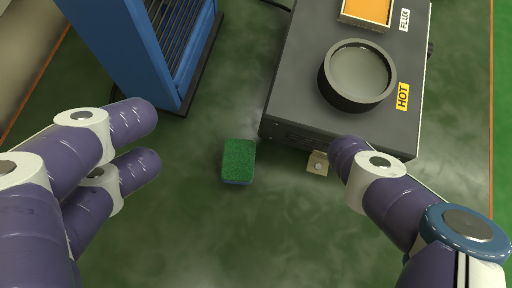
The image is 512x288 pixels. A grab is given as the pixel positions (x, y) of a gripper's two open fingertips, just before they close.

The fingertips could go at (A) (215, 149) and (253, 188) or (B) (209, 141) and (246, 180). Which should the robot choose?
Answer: A

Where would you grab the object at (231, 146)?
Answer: [[214, 161], [261, 165]]

